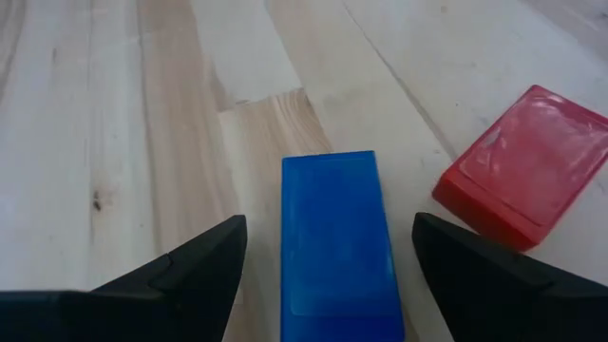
Would moving the blue block located at (340, 305) leftward in the camera view bring it horizontally closer to the red block located at (509, 186)? -> no
Looking from the camera, on which side of the red block located at (509, 186) would you fail to find the blue block located at (340, 305), right or left? -> right
Ranked by vertical place in the image, with rank 1 nearest the top edge, which of the blue block located at (340, 305) or the red block located at (509, 186) has the lower-numbered rank? -> the red block
